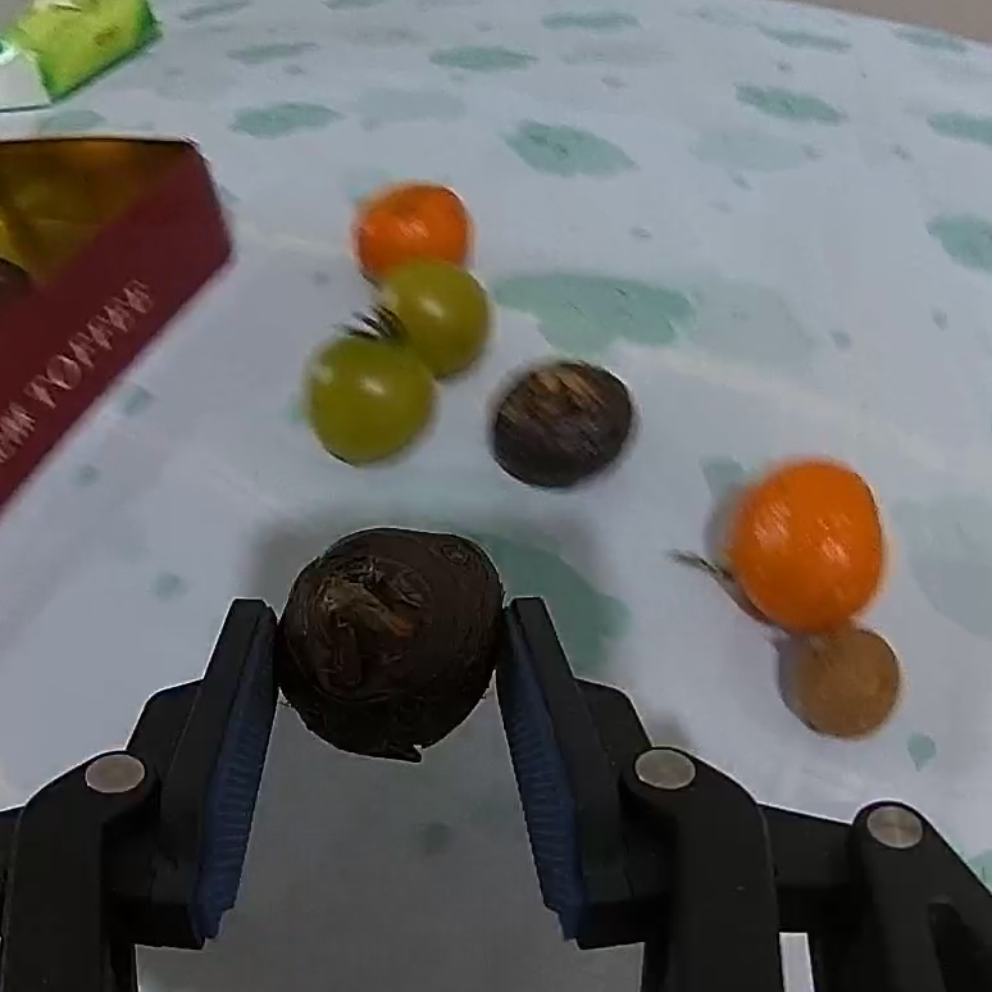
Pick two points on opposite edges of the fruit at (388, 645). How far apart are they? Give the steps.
True size ~ 3.6 cm
Edge pixels: (377, 758), (401, 530)
Apparent size = sqrt((401 - 377)**2 + (758 - 530)**2) = 229 px
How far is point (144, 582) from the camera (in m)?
0.206
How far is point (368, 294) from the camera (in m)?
0.283
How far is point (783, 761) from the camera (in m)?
0.145
